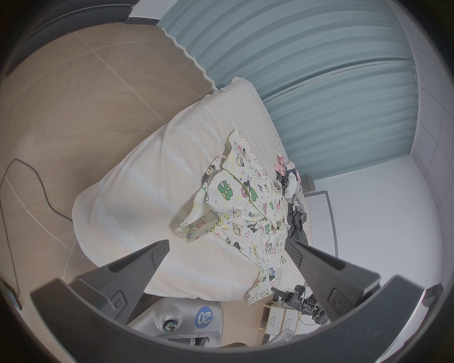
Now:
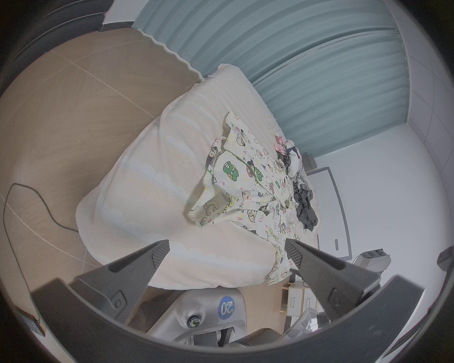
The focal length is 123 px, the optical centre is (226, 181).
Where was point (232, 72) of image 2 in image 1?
[244, 87]
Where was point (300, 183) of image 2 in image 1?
[295, 205]
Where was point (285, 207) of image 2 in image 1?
[276, 228]
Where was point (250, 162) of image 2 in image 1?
[247, 182]
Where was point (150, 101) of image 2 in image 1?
[161, 104]
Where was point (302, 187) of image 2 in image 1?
[296, 210]
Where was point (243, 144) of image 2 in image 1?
[242, 165]
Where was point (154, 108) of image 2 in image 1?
[163, 111]
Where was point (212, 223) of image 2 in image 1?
[198, 240]
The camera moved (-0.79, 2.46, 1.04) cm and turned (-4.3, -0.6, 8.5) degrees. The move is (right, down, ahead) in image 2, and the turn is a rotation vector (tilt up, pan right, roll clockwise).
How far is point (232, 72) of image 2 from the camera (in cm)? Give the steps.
Match in image 1: (244, 87)
Lens distortion: too large to triangulate
Depth by eye ≈ 69.7 cm
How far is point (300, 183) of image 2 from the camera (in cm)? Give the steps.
Match in image 1: (295, 205)
Lens distortion: too large to triangulate
Depth by eye ≈ 91.4 cm
